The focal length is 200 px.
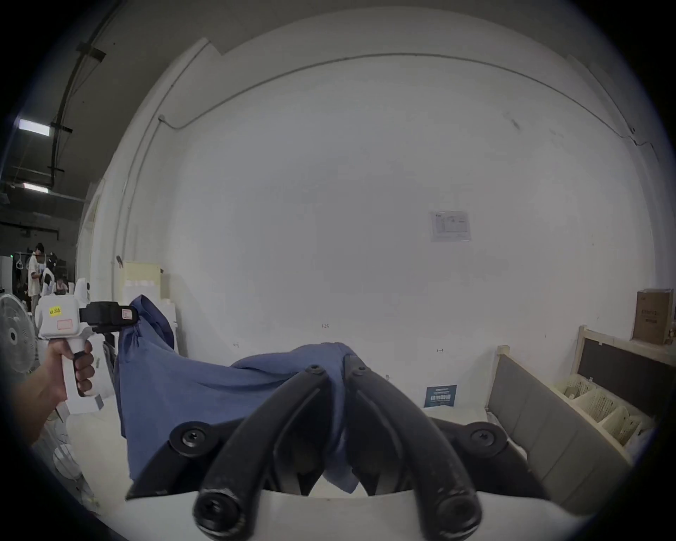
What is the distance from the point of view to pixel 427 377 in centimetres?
89.7

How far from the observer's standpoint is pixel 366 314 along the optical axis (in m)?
0.999

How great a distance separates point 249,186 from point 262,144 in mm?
354

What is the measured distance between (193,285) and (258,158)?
110.0cm

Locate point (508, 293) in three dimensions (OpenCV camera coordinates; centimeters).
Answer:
(90.7, 12.4, 80.9)

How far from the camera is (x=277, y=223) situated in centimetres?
115.8

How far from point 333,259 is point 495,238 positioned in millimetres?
897

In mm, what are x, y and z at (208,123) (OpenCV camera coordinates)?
(-1413, -1611, 1485)

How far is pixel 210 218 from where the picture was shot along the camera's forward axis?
1314mm

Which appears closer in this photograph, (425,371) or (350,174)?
(425,371)

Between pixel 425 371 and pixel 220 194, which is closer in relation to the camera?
pixel 425 371

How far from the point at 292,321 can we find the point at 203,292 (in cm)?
79.9

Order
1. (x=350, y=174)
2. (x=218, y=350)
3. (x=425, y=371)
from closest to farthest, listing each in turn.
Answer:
(x=425, y=371) < (x=350, y=174) < (x=218, y=350)

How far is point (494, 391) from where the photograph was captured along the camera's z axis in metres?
0.672

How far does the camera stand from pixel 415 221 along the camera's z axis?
0.960 m

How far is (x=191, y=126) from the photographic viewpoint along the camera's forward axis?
1583 mm

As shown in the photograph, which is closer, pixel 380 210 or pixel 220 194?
pixel 380 210

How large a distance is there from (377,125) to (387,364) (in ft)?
4.622

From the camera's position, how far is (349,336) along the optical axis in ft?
3.326

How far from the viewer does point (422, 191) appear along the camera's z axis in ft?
3.133

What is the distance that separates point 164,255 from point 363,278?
1909mm

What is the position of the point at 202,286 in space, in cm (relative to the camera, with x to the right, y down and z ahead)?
(-102.6, 11.8, 129.9)

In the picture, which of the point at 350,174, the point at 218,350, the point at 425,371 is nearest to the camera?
the point at 425,371
